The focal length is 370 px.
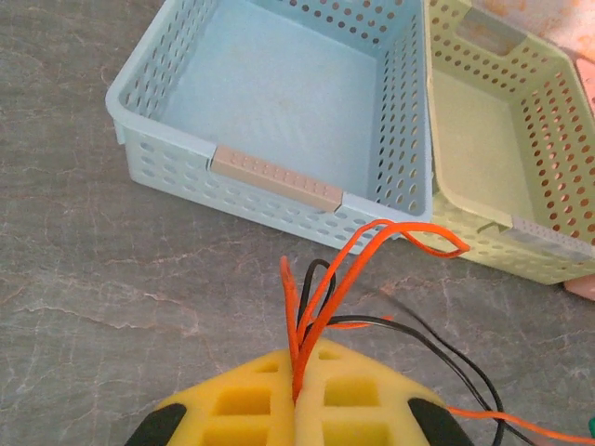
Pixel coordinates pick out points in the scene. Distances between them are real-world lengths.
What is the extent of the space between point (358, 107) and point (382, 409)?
1.196 feet

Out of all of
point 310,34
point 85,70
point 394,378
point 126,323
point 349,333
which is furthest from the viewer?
point 310,34

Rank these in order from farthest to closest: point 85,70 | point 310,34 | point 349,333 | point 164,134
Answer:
1. point 310,34
2. point 85,70
3. point 349,333
4. point 164,134

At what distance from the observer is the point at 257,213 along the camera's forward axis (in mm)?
270

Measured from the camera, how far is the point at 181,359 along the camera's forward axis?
230 millimetres

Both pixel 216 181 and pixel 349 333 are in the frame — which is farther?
pixel 349 333

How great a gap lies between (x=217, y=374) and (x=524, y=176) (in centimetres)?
41.0

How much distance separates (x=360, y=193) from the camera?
1.094 feet

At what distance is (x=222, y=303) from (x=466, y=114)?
0.38m

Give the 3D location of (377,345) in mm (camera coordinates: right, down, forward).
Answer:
(65, 93, 279)

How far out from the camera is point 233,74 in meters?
0.35

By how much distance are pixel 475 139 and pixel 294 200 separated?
1.024 ft

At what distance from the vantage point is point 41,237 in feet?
0.77

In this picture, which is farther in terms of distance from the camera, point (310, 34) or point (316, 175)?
point (310, 34)

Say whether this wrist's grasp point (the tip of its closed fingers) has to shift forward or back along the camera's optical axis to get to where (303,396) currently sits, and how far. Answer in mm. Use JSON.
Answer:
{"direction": "back", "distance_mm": 28}

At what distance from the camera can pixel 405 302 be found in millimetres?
304

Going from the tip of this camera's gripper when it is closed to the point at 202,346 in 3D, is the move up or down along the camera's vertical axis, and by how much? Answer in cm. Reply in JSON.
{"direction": "down", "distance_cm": 4.5}

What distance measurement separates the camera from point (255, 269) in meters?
0.27

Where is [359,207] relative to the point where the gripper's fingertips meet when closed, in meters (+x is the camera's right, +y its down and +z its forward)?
(0.039, -0.044, 0.128)

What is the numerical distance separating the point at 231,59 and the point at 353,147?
0.15 meters

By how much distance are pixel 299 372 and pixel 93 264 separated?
211 mm

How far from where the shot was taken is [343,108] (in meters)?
0.38

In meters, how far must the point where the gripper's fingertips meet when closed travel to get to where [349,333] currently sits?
0.19

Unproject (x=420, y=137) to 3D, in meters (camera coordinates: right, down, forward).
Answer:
(0.098, -0.066, 0.280)

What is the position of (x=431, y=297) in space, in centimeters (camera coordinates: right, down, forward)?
(12.0, 6.4, 31.5)

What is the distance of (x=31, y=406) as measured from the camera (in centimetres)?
19.6
